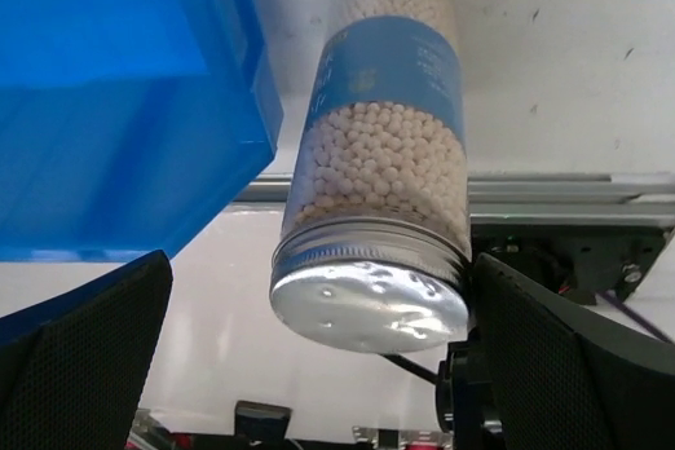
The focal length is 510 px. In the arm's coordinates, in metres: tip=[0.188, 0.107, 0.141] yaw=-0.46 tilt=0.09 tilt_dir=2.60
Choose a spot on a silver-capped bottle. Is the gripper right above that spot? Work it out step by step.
Silver-capped bottle: at (379, 148)
Where the gripper would land: (320, 264)
Error right in the picture ≈ 0.015 m
Error up in the picture ≈ 0.024 m
Picture right, in the arm's axes = (cos(yaw), sin(yaw)) = (cos(-0.46), sin(-0.46)) = (0.896, -0.444)
Picture up, in the arm's axes = (-sin(yaw), cos(yaw)) = (0.444, 0.896)
Move = error right * picture right + error up * picture up = 0.015 * (0.896, -0.444) + 0.024 * (0.444, 0.896) = (0.024, 0.015) m
Goal = tip + move = (0.188, 0.107) + (0.024, 0.015) = (0.212, 0.122) m
Distance to move = sqrt(0.024^2 + 0.015^2) = 0.028 m
Lined up (within 0.02 m)? 0.028 >= 0.02, so no
